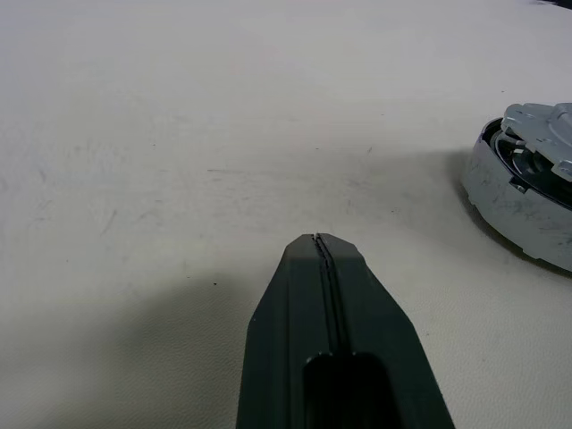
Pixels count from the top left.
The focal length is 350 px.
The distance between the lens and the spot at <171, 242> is 12.4 centimetres.
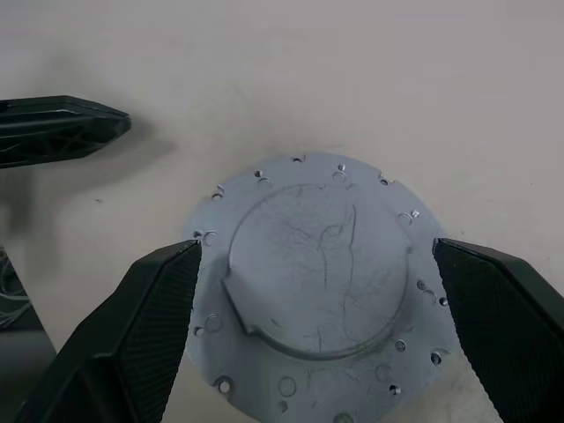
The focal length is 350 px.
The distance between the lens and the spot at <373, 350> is 10.5 centimetres.
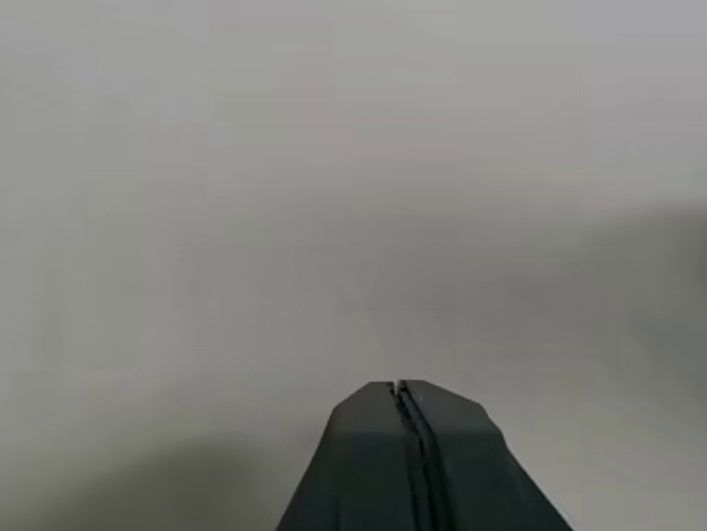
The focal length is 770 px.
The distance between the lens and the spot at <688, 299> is 16.1 centimetres.
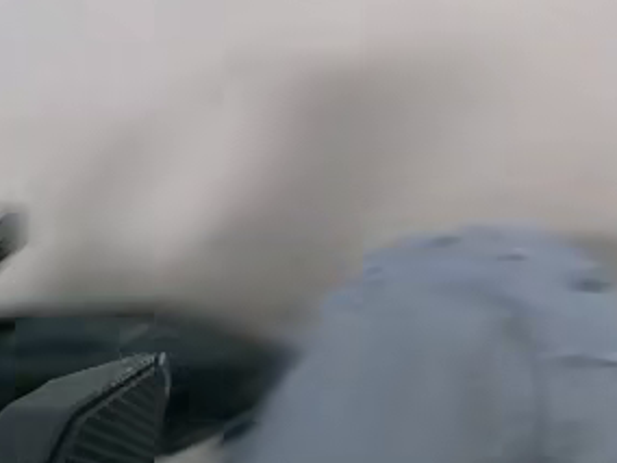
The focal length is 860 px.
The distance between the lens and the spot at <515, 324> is 13.6 centimetres.
